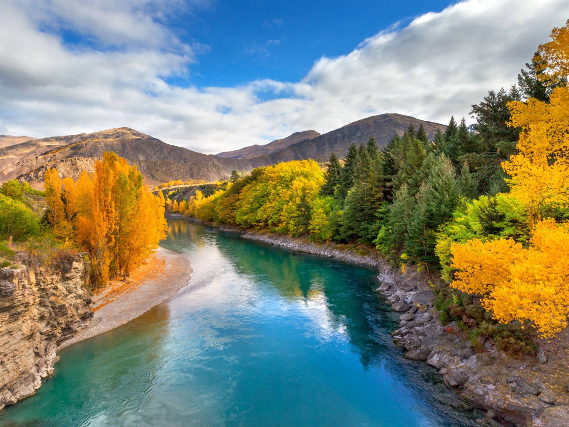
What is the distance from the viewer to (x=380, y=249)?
36469 millimetres

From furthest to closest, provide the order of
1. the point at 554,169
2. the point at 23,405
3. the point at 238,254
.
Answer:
the point at 238,254
the point at 23,405
the point at 554,169

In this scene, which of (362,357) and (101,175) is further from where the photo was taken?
(101,175)

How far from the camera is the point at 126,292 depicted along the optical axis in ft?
82.9

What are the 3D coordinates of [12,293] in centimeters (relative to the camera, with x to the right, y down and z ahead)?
(-1271, 373, 1242)

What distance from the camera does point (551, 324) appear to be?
1080 centimetres

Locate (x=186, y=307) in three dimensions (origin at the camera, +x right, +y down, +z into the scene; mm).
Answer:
(-8657, 8264, 23531)

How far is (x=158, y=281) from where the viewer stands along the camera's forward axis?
2947 centimetres

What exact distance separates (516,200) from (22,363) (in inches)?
1048

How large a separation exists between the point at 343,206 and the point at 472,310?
29744 millimetres

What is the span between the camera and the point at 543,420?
978 cm

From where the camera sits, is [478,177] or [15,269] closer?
[15,269]

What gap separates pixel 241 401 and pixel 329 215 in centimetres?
3399

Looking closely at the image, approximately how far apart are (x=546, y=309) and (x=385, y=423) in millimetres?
7900

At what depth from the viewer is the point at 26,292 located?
1330 cm

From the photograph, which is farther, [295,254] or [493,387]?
[295,254]

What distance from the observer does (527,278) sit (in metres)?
10.6

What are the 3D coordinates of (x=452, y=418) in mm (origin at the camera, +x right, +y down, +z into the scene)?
(7180, 8792, 11406)

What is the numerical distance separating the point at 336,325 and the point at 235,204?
59800 millimetres

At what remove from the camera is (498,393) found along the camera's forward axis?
37.4 ft

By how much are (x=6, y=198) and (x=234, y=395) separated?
20.0m

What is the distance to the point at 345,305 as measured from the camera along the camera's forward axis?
23625 millimetres

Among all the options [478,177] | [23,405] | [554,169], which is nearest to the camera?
[554,169]
